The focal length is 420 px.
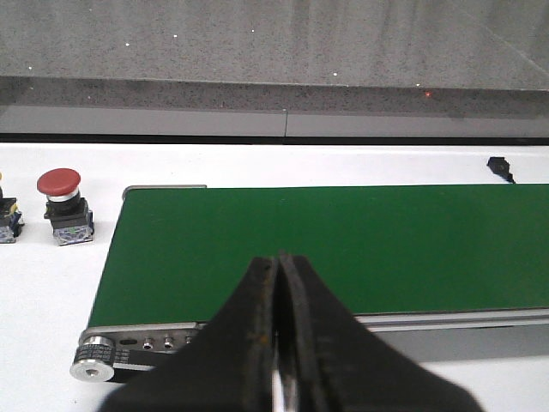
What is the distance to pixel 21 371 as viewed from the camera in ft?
1.111

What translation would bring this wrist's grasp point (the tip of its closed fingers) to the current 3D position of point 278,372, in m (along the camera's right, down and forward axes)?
(0.002, 0.074, 0.131)

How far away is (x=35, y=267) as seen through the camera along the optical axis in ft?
1.377

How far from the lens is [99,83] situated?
1.755 feet

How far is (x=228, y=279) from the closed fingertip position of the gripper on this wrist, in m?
0.223

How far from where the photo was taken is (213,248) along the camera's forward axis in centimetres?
35.8

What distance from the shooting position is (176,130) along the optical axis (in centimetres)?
59.4

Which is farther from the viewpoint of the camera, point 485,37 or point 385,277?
point 485,37

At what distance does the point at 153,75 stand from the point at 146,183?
13.8 cm

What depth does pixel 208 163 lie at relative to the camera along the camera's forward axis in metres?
0.568

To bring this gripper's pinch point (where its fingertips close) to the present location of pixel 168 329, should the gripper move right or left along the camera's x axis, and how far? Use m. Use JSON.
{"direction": "left", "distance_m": 0.073}

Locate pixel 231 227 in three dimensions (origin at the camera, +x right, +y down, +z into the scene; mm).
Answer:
(-39, 35, 379)

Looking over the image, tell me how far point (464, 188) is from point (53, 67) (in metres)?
0.515

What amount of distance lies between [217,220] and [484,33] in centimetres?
62.9

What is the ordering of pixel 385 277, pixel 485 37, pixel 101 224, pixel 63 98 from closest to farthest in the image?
pixel 385 277 < pixel 101 224 < pixel 63 98 < pixel 485 37

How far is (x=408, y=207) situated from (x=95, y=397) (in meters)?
0.315

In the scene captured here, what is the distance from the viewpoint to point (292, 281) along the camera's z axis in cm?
9.4

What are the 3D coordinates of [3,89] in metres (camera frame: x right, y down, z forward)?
(-0.342, -0.124, 0.536)

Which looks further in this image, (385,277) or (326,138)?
(326,138)

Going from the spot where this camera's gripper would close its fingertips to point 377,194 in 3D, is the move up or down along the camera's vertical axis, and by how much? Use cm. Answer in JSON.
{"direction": "up", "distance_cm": 2.7}

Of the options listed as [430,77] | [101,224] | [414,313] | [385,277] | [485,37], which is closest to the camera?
[414,313]

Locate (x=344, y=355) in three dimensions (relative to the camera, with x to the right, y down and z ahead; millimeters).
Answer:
(11, 25, 65)

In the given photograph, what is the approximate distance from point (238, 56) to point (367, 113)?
0.202 metres

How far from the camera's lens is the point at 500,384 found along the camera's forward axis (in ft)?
1.158

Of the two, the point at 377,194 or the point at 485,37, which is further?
the point at 485,37

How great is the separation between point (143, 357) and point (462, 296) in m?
0.241

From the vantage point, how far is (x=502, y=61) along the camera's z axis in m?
0.650
